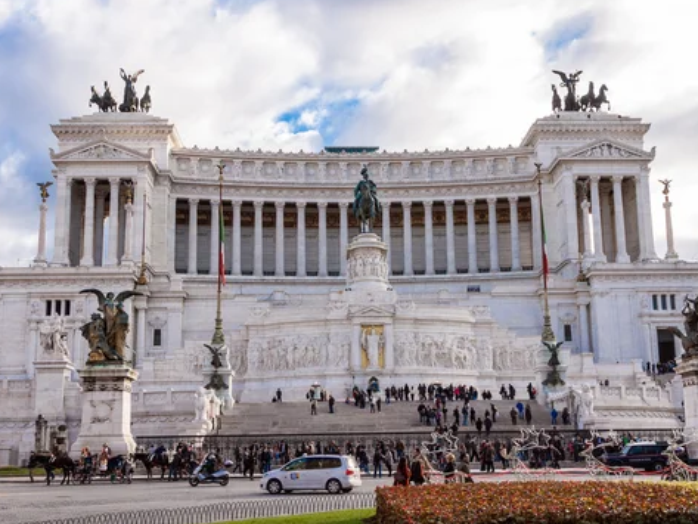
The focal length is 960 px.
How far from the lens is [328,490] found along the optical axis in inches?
1247

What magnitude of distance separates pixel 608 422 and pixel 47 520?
35.2 metres

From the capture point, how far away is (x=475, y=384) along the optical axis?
234ft

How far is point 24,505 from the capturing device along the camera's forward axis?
27848 millimetres

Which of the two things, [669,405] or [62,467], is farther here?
[669,405]

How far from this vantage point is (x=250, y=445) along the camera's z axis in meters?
44.4

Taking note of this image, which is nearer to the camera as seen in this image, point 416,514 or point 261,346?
point 416,514

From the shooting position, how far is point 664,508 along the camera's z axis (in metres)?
16.0

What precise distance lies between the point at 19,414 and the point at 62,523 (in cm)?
3723

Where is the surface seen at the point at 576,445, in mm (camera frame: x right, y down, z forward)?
(10147, 8174, 42896)

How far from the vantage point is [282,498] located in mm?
28880

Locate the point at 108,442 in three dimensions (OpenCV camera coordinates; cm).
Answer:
(-985, 738, 3974)

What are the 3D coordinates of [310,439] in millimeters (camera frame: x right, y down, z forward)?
(-1768, 8179, 44594)

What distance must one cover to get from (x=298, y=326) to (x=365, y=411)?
17933 millimetres

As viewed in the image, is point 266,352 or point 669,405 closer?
point 669,405

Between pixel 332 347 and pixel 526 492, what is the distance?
5261 centimetres

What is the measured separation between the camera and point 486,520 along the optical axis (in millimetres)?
15440

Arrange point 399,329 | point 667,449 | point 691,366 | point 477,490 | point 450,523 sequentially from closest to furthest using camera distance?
1. point 450,523
2. point 477,490
3. point 667,449
4. point 691,366
5. point 399,329

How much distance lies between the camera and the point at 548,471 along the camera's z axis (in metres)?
32.3

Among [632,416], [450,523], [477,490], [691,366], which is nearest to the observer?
[450,523]

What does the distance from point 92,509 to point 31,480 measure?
15669 mm

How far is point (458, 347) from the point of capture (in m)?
72.0

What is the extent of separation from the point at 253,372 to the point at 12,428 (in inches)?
825
